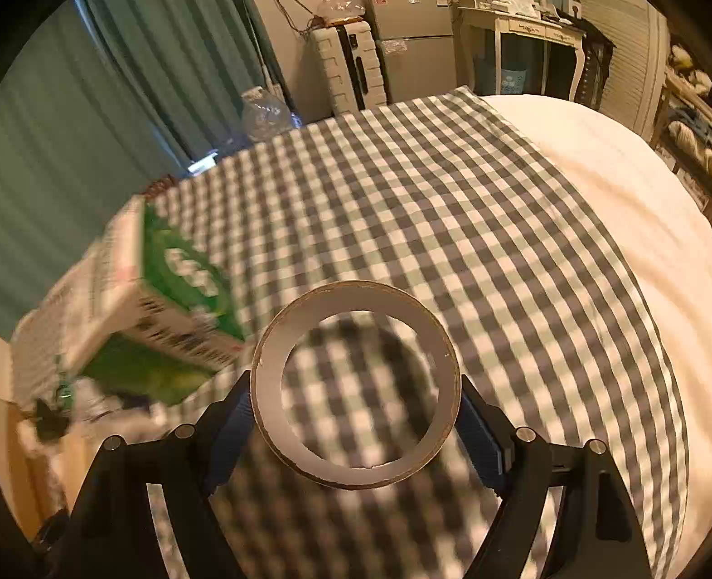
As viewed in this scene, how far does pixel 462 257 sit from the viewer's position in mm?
161

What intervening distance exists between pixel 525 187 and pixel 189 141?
6.717 feet

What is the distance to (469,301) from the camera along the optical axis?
0.15 metres

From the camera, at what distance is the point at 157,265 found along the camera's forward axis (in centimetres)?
10.2

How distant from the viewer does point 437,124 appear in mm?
224

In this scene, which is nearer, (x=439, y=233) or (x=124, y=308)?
(x=124, y=308)

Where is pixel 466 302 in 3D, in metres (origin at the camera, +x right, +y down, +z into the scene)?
(0.062, 0.007, 0.148)

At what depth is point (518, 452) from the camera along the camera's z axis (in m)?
0.06

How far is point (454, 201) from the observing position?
0.595 ft

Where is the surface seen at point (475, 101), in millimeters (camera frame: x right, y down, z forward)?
(123, -195, 221)

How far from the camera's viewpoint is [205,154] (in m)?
1.61

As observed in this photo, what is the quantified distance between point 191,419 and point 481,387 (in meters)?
0.18

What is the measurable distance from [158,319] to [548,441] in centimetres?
19.8

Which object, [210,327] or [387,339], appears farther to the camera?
[387,339]

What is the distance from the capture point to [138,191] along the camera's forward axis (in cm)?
117.0

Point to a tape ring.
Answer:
(356,396)

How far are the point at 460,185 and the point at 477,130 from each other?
7.9cm

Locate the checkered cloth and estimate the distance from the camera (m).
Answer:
[447,201], 0.183 m

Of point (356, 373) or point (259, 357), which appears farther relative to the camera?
point (356, 373)
